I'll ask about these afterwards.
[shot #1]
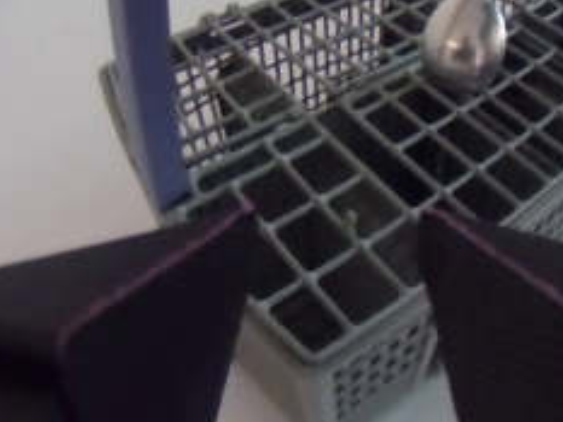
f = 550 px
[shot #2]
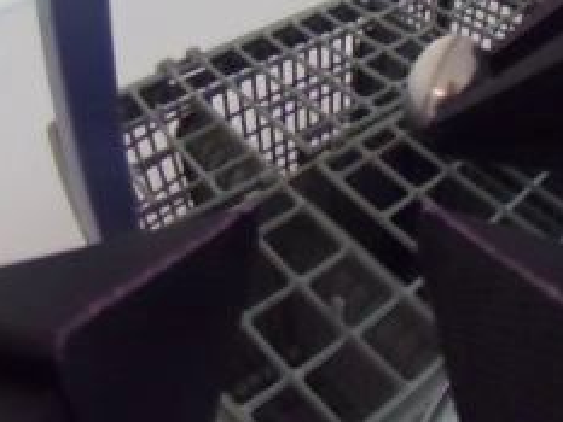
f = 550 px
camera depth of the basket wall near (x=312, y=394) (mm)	117
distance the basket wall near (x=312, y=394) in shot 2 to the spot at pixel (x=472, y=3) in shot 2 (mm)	188
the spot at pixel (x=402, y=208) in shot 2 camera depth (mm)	150
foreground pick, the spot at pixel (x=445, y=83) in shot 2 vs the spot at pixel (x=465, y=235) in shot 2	spot at pixel (x=465, y=235) in shot 2
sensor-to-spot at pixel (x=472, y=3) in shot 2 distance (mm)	223
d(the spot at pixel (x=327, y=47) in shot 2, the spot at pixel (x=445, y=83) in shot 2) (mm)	64
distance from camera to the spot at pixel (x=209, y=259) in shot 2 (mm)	89
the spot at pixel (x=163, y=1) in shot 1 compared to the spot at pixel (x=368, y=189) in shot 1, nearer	spot at pixel (x=163, y=1) in shot 1
